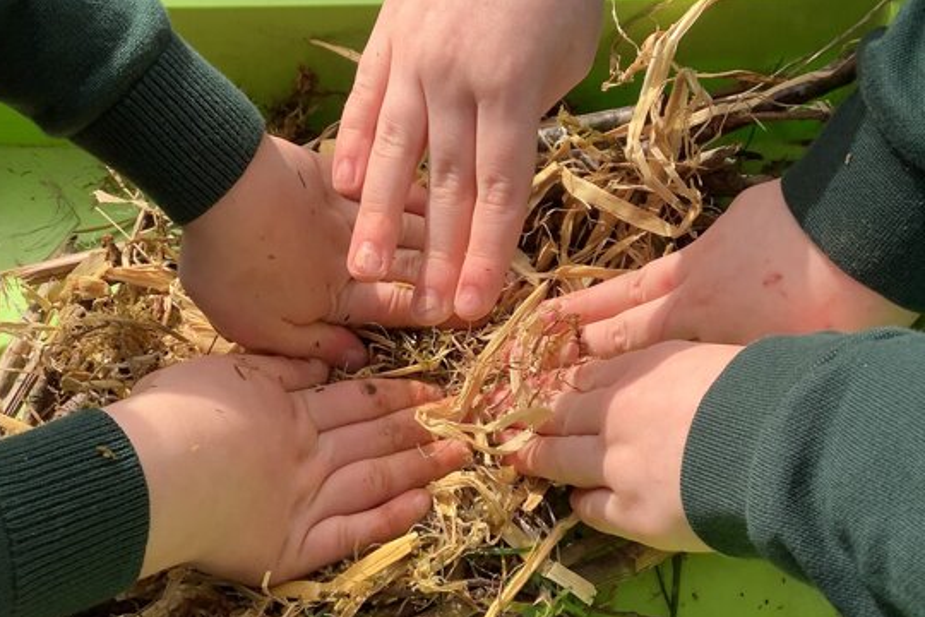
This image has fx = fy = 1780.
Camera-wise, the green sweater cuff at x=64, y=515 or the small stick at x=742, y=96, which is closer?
Of the small stick at x=742, y=96 and the green sweater cuff at x=64, y=515, the one nearer the lens is the green sweater cuff.
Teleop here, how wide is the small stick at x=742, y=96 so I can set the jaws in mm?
From the image, the width of the small stick at x=742, y=96 is estimated at 10 millimetres.
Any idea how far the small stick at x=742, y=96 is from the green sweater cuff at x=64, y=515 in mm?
The distance separating the small stick at x=742, y=96 and the green sweater cuff at x=64, y=515 is roughly 332 millimetres.
